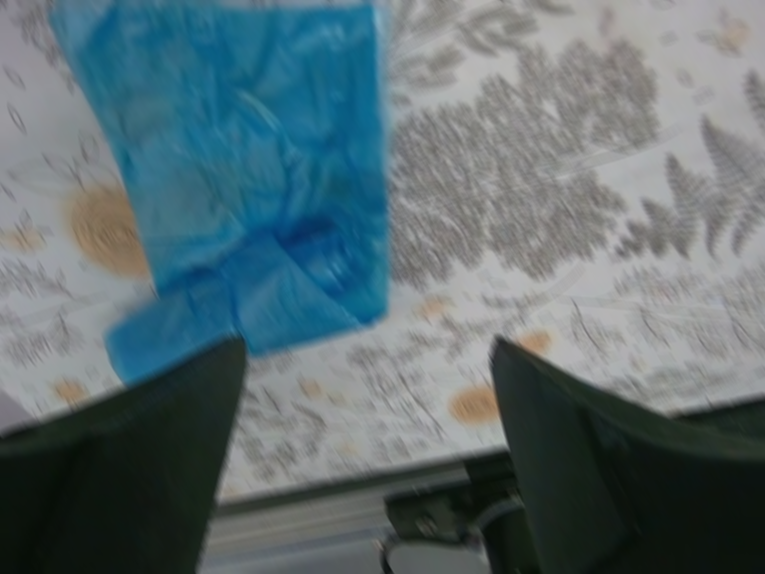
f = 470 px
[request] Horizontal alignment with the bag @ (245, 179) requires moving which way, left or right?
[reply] Left
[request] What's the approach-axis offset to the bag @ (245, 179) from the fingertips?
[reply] Approximately 7.4 centimetres
